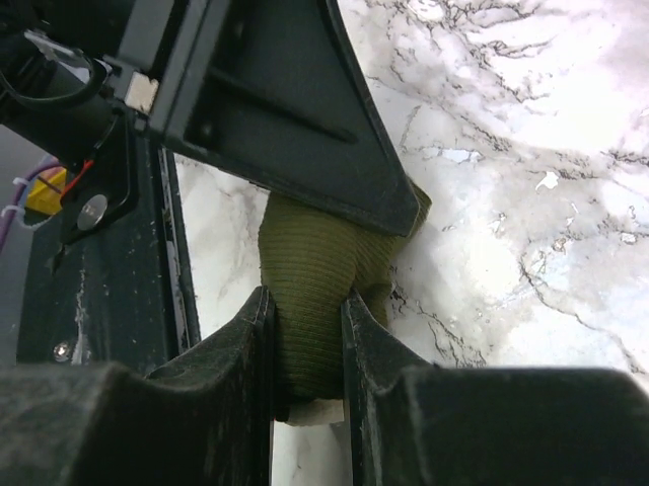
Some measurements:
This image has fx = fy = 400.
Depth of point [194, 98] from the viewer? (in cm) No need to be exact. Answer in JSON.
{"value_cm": 10}

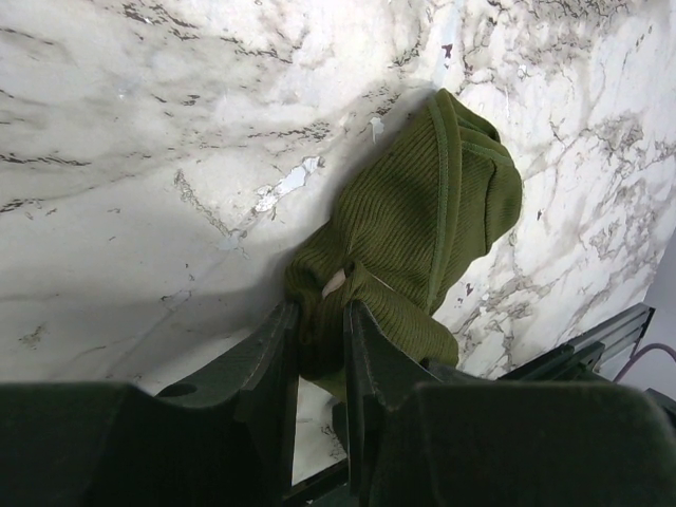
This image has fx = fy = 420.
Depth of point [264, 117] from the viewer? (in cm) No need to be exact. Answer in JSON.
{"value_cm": 13}

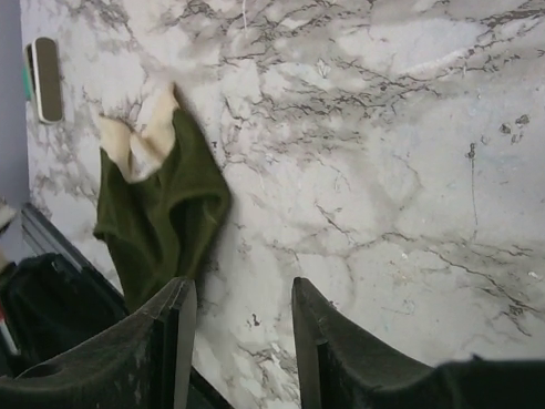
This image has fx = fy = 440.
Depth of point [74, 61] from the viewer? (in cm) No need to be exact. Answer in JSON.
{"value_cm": 52}

